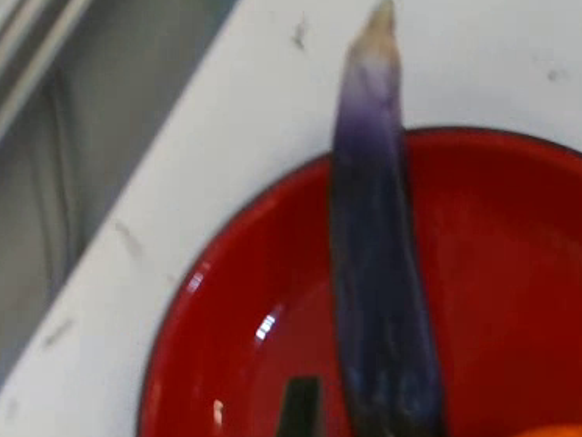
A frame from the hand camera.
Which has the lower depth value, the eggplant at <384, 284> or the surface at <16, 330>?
The eggplant at <384, 284>
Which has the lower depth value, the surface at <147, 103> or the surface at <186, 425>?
The surface at <186, 425>
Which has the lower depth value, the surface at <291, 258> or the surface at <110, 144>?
The surface at <291, 258>
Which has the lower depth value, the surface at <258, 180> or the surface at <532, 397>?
The surface at <532, 397>
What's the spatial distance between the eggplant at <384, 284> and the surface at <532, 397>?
~8.4 centimeters
